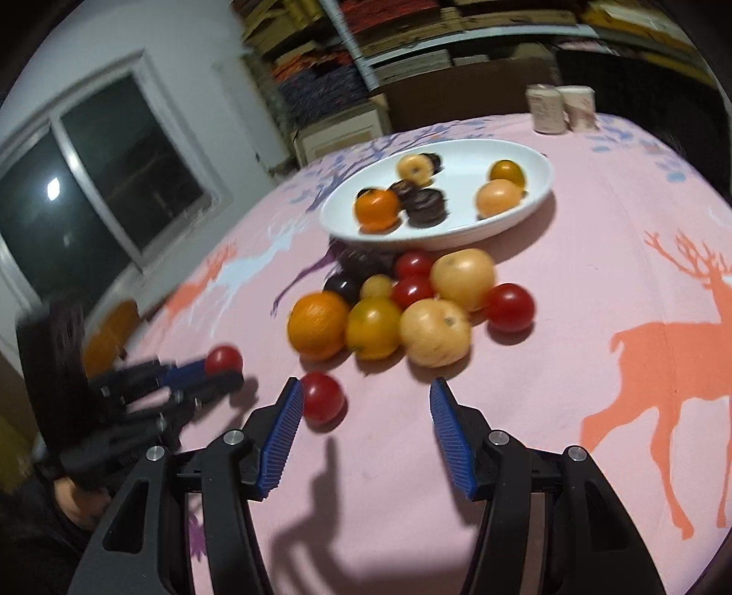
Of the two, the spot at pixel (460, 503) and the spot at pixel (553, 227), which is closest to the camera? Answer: the spot at pixel (460, 503)
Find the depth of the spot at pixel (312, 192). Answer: 19.3 inches
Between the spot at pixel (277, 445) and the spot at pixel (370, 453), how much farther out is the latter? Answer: 2.3 inches
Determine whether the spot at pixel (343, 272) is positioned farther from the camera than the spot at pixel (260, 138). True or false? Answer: false
